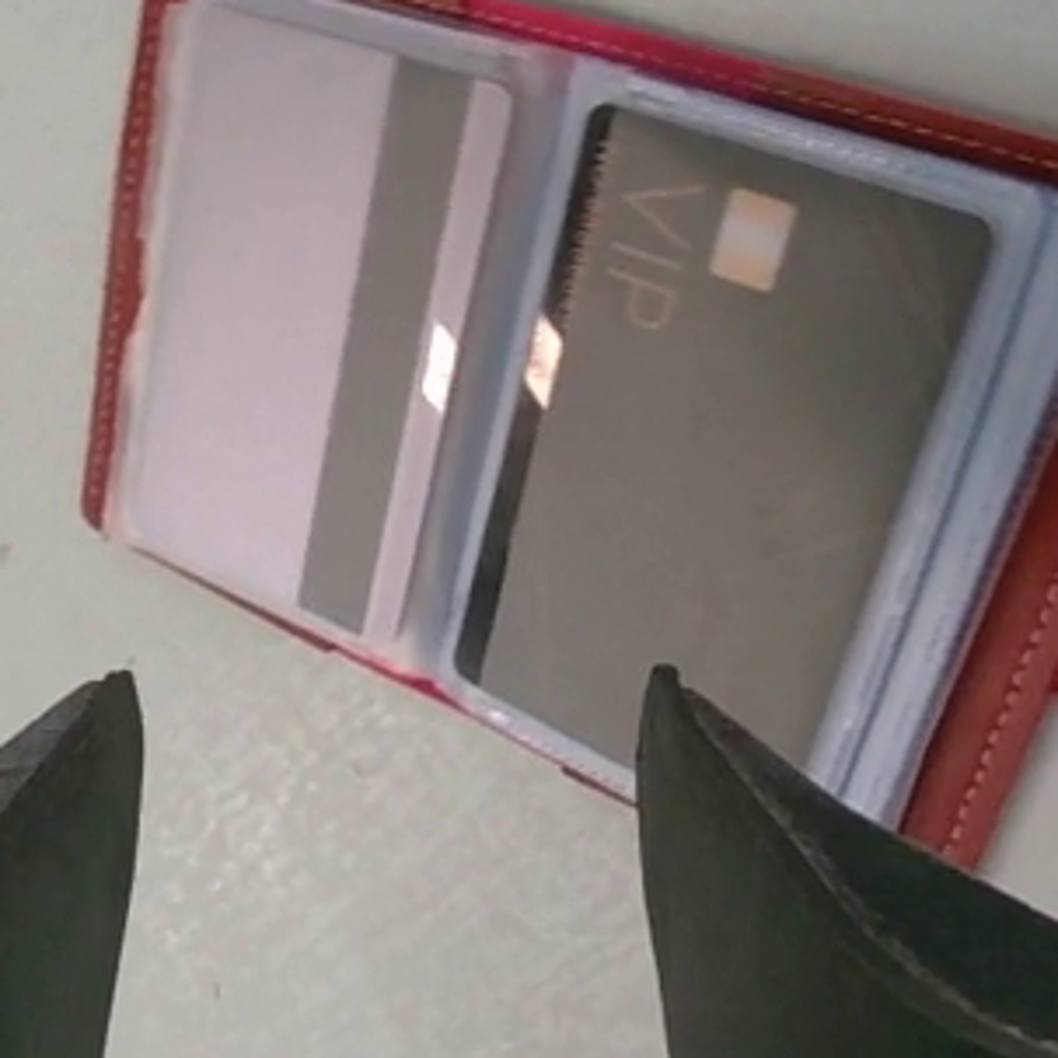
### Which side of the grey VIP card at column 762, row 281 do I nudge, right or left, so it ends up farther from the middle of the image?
left

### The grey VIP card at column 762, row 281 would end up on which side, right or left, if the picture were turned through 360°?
right

